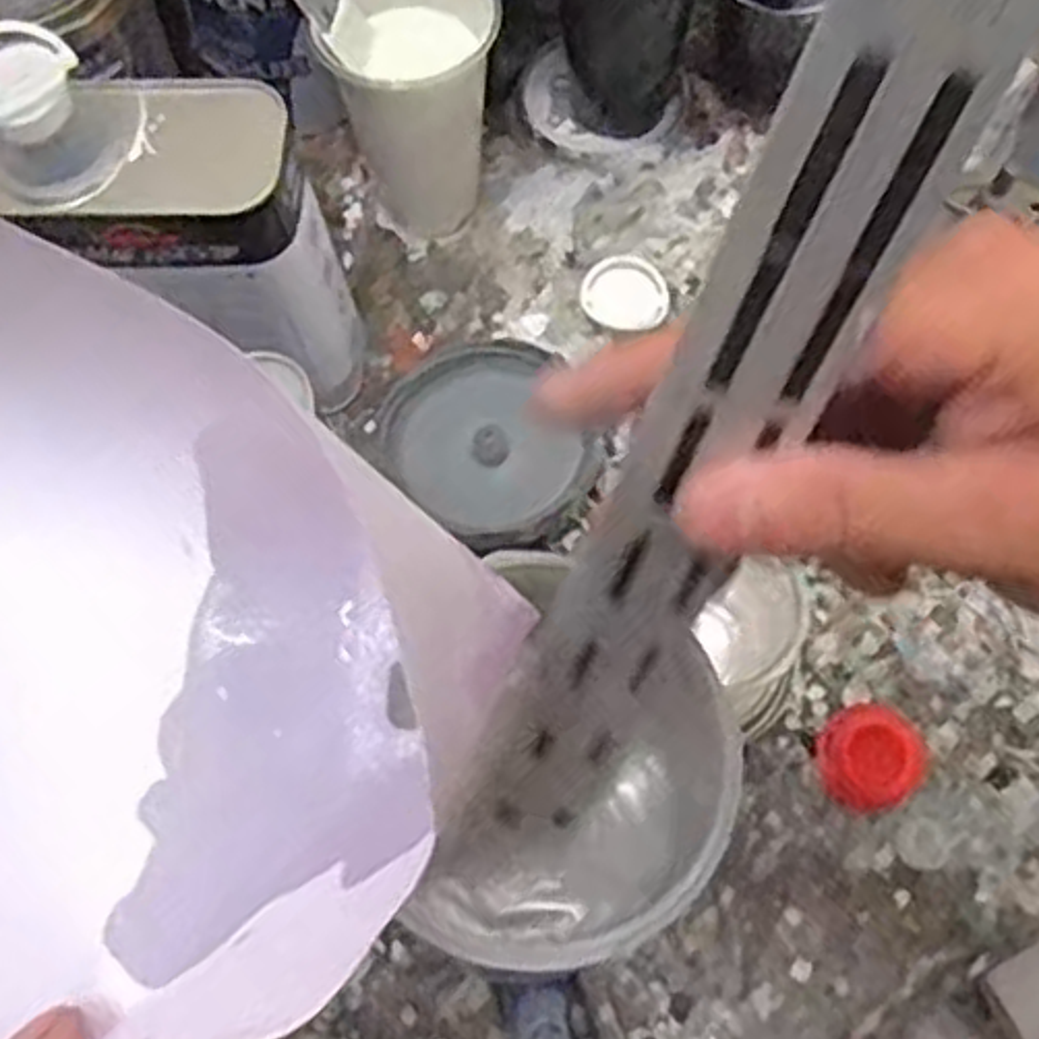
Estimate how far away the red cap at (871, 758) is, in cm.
51.1
